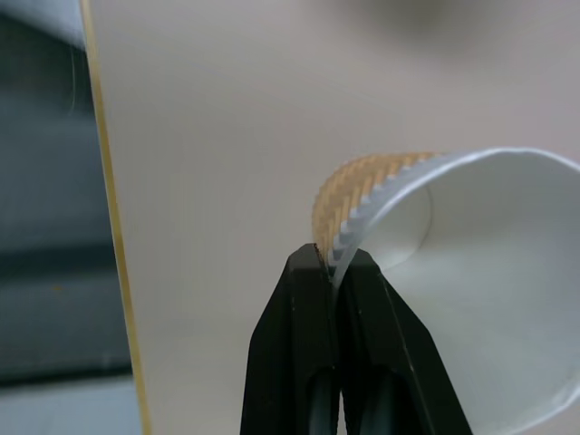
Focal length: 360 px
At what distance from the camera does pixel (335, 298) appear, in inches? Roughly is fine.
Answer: 3in
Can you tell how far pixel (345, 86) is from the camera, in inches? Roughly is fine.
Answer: 8in
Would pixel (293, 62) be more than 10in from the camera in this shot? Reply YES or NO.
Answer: NO
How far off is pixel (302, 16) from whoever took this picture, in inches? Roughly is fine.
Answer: 8in
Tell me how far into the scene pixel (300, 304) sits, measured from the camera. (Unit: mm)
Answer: 66mm
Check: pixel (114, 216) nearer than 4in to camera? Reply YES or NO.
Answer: NO
